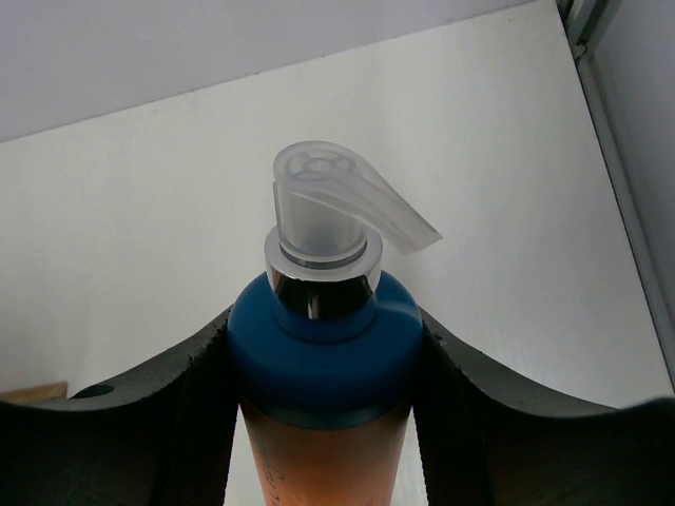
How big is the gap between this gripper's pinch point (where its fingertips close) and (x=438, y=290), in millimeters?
150

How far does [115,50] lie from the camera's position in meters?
0.308

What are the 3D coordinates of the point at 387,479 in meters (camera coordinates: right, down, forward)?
(0.016, 0.069, 0.128)

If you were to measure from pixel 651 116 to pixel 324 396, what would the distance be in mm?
305

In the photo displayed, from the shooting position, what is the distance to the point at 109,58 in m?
0.316

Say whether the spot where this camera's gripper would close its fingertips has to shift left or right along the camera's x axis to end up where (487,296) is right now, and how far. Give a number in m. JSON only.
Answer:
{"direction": "right", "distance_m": 0.103}

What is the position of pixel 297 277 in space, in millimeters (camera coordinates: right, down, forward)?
(-8, 5, 89)

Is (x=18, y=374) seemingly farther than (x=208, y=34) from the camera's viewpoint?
Yes

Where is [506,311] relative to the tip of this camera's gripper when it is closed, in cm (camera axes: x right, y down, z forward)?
(11.4, 1.6, 11.9)

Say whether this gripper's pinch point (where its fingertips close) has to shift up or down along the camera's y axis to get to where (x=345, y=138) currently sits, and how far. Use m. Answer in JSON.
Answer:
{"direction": "up", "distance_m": 0.111}

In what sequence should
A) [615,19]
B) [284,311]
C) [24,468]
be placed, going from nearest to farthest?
[24,468] → [284,311] → [615,19]

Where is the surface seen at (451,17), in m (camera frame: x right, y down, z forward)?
(0.088, -0.184, 0.314)

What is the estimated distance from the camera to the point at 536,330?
0.262 metres

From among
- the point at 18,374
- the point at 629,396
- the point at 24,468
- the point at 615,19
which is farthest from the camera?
the point at 18,374

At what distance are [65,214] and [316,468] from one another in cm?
36.2

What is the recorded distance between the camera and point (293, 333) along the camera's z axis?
0.099 m

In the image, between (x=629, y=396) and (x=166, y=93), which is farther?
(x=166, y=93)

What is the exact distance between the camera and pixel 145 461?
64 mm

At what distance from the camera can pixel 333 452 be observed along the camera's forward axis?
10.3 cm

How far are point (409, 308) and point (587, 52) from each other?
0.330 metres

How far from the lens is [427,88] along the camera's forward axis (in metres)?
0.314

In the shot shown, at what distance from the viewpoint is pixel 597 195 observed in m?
0.272

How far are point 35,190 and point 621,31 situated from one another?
19.66 inches

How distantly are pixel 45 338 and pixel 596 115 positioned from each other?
1.571 feet

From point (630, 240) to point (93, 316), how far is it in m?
0.401

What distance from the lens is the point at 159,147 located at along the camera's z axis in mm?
357

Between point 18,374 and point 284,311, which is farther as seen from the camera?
point 18,374
